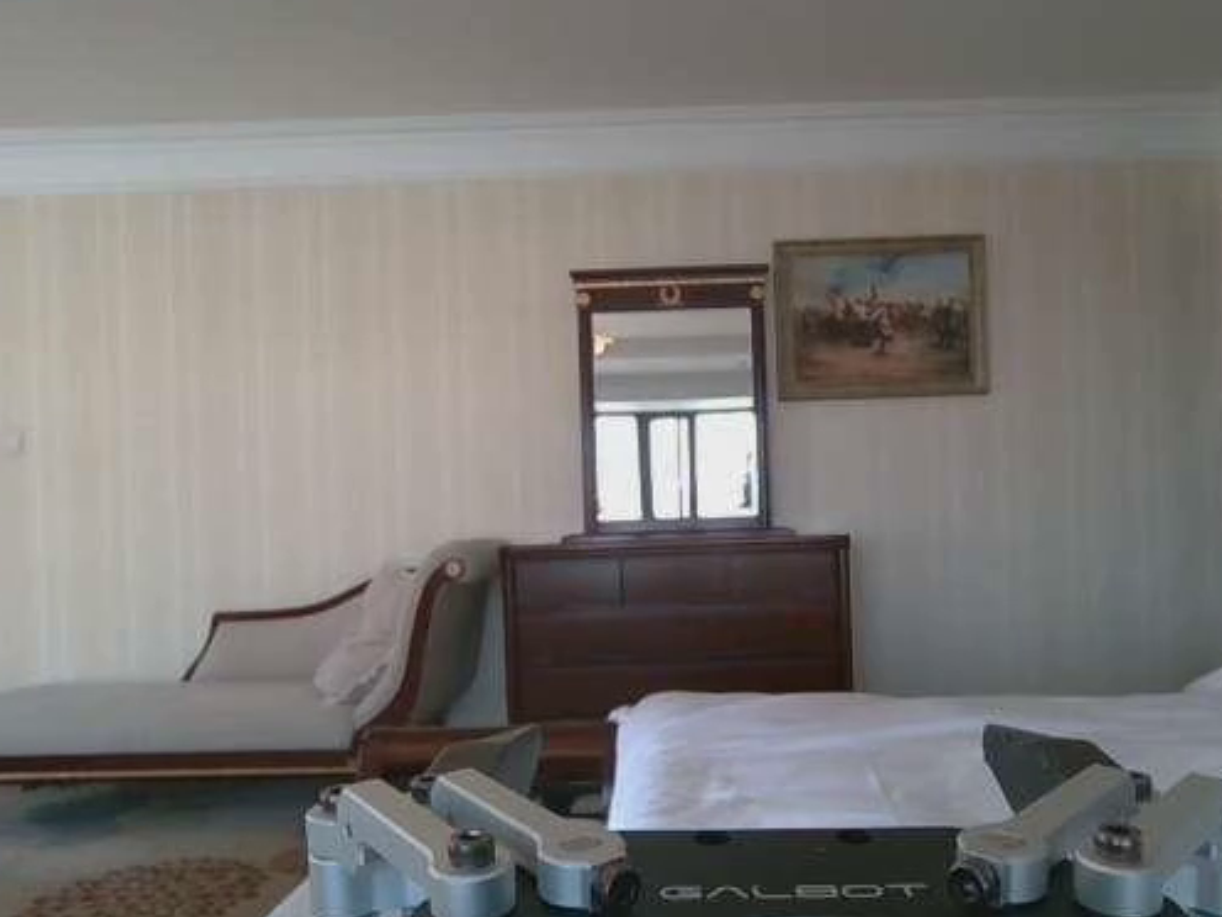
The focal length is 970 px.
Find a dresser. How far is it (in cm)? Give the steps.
Position in the image: (617, 622)
Endpoints: (505, 632), (849, 617)
Apparent size = sqrt((849 - 505)^2 + (632 - 617)^2) = 344 px
Physical size: about 113.5 cm
Depth = focal length * physical size / apparent size = 970 * 113.5 / 344 = 320.0 cm
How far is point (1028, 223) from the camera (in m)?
3.681
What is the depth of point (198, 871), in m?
2.656
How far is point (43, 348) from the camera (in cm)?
365.4
